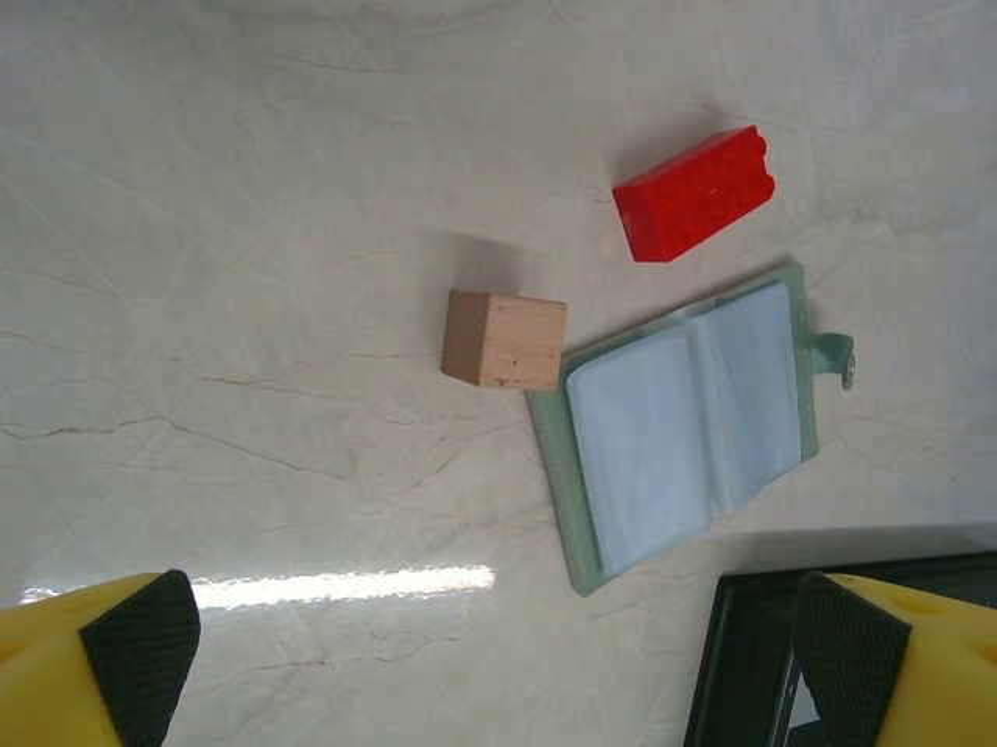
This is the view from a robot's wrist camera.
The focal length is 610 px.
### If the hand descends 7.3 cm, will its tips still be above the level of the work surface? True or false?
True.

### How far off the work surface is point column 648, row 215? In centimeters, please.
1.6 cm.

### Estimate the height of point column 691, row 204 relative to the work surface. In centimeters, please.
2.0 cm.

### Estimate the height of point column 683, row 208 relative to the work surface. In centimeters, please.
1.9 cm.

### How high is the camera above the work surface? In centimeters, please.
19.7 cm.

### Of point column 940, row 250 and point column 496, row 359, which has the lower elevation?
Point column 940, row 250.

